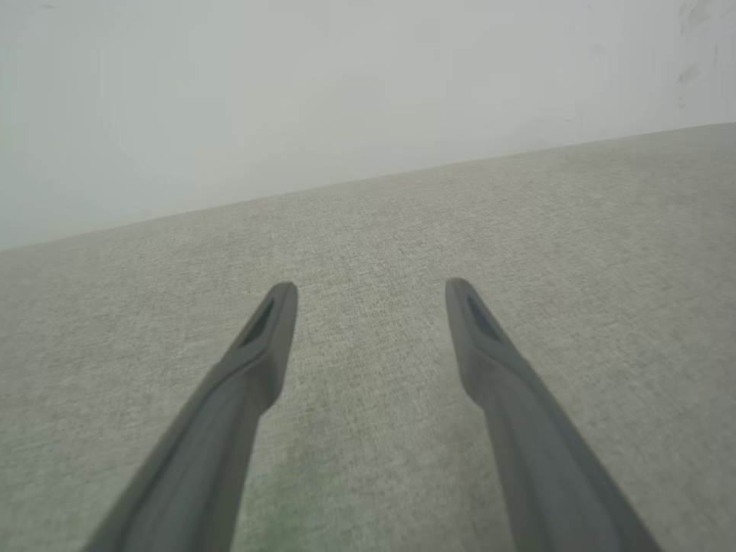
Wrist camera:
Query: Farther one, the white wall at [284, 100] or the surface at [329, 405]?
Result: The white wall at [284, 100]
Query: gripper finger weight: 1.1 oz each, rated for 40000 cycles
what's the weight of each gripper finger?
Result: each gripper finger weighs 1.1 oz.
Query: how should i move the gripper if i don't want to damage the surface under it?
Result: lower it slowly and don't drag the tips
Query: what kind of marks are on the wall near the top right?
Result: faint brownish smudges
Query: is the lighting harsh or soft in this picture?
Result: it's soft and fairly dim, with no harsh shadows.
